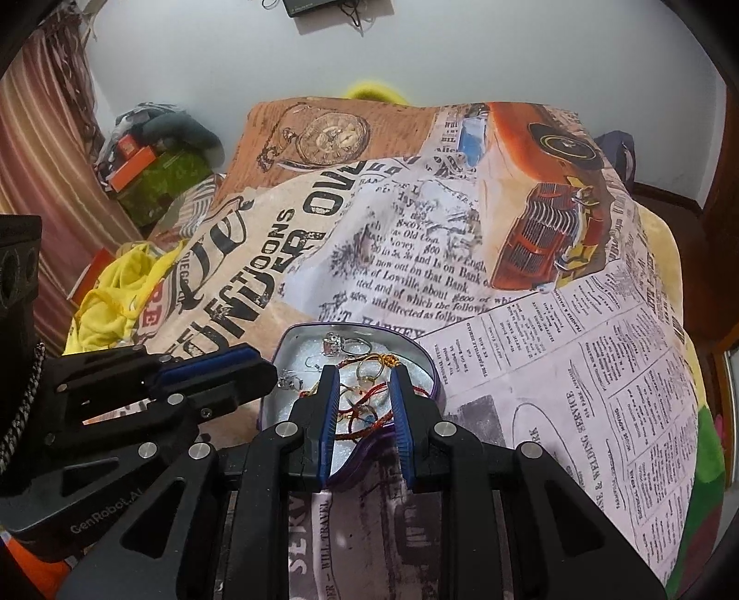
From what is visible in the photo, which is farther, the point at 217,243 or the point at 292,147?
the point at 292,147

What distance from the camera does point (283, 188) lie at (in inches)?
11.58

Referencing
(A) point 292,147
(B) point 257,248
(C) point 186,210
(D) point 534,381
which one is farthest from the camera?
(C) point 186,210

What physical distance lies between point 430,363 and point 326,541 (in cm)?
11.5

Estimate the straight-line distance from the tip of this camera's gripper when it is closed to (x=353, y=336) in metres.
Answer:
0.049

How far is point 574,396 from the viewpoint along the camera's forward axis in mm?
127

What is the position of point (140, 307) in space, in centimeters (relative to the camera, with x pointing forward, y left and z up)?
(40.6, 40.0, -0.4)

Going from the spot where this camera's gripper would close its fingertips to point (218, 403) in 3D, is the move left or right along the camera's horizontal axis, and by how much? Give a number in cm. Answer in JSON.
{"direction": "left", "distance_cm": 5.7}

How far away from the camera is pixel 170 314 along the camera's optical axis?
0.269 metres

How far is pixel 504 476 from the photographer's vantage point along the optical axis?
0.200 feet

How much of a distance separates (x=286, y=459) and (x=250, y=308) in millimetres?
164

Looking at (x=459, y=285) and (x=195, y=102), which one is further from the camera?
(x=195, y=102)

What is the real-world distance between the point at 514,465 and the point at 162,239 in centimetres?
110.9

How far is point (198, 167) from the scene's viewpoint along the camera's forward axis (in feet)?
4.422

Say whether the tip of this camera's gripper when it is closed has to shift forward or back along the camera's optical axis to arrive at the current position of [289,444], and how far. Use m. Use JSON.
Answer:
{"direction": "back", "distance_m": 0.058}

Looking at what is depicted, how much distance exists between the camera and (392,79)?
0.940 meters

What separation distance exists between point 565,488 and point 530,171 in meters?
0.431

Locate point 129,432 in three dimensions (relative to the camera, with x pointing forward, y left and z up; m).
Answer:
(0.065, 0.078, -0.043)

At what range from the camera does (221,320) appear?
19.9 centimetres

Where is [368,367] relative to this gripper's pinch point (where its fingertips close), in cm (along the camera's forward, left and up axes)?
(3.4, -0.4, 0.0)

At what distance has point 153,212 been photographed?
4.016 feet

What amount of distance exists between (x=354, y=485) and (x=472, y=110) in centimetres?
71.7

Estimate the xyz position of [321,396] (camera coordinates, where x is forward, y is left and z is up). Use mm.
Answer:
(97, 14, -32)

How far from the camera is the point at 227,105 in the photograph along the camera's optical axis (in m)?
1.111

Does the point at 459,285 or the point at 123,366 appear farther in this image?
the point at 459,285

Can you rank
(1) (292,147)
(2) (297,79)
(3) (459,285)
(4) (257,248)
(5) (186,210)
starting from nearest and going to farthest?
(3) (459,285)
(4) (257,248)
(1) (292,147)
(5) (186,210)
(2) (297,79)

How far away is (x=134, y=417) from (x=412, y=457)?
9.5cm
